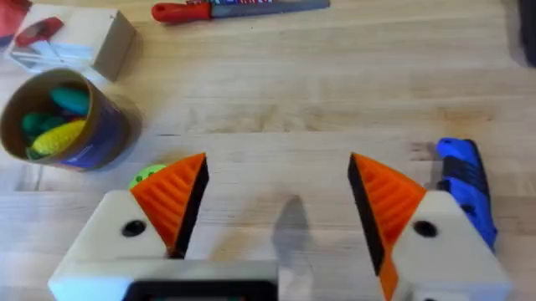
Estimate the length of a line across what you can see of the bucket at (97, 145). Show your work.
Real size: about 13.7 cm
Edge pixels: (57, 166), (73, 71)
Size in the image = sqrt((73 - 57)^2 + (166 - 71)^2) = 96 px
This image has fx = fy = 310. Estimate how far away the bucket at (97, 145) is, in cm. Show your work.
Depth = focal length * real size / size in the image = 310 * 13.7 / 96 = 44.2 cm
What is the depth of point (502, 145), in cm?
39.3
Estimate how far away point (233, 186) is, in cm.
43.4
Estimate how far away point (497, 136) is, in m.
0.40
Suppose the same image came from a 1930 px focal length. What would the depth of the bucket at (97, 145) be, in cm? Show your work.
Depth = focal length * real size / size in the image = 1930 * 13.7 / 96 = 275.4 cm
